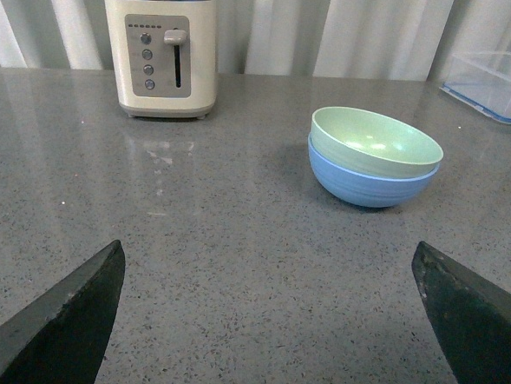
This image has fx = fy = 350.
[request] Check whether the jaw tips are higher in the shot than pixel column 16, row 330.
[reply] Yes.
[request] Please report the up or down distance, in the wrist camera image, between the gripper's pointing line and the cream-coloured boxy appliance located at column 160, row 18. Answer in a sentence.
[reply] Shift 2.7 centimetres up to line up.
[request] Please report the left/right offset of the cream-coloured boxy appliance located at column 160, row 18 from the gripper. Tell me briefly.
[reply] 10.2 centimetres to the left, approximately.
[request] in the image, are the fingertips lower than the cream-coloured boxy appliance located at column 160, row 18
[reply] Yes.
